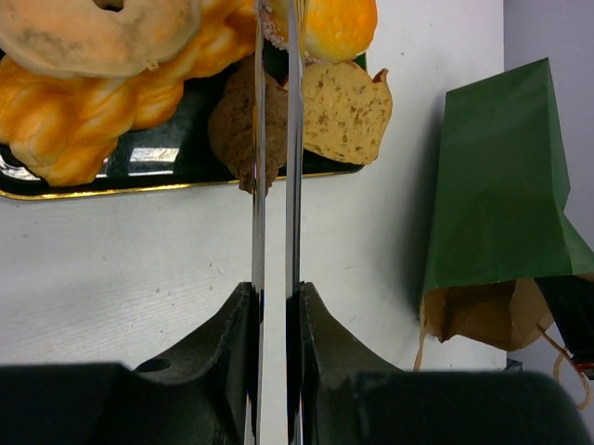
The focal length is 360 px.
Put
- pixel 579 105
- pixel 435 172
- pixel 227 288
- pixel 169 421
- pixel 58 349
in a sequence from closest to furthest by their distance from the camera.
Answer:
pixel 169 421 < pixel 58 349 < pixel 227 288 < pixel 435 172 < pixel 579 105

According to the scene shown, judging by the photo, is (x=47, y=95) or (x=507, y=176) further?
(x=507, y=176)

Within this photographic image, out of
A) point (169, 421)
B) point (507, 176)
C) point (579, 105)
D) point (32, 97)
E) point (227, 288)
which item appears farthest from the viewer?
point (579, 105)

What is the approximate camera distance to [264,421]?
1.080 feet

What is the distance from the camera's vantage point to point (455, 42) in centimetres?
50.0

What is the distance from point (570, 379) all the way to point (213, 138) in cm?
74.2

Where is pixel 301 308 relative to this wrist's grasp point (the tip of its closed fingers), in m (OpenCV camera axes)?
(0.008, 0.001, -0.035)

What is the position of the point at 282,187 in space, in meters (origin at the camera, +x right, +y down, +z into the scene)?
(-0.018, -0.034, 0.324)

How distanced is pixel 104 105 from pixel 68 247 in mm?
92

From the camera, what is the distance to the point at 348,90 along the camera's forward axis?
1.001ft

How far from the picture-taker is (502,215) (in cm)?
31.7

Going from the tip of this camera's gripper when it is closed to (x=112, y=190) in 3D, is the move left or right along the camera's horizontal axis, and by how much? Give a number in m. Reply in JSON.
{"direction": "left", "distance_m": 0.108}

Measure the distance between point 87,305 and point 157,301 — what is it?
45 mm

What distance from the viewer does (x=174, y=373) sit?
0.065m

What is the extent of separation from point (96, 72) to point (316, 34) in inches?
4.62

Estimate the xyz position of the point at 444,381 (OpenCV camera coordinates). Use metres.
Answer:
(0.013, 0.014, 0.033)

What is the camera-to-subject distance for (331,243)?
14.60 inches

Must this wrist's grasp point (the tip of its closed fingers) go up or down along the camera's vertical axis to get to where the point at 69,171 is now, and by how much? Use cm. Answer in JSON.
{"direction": "up", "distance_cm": 5.6}

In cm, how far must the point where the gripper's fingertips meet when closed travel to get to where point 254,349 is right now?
2.9

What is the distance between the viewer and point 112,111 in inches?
8.32

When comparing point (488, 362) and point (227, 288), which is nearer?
point (227, 288)

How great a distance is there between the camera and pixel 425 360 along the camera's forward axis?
0.493m

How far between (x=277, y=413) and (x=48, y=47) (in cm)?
32.5

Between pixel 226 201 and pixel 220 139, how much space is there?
0.064 metres

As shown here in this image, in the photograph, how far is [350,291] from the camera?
392 mm

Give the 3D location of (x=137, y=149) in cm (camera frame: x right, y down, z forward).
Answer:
(-11.3, -5.2, 24.7)

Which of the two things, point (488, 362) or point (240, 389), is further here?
point (488, 362)
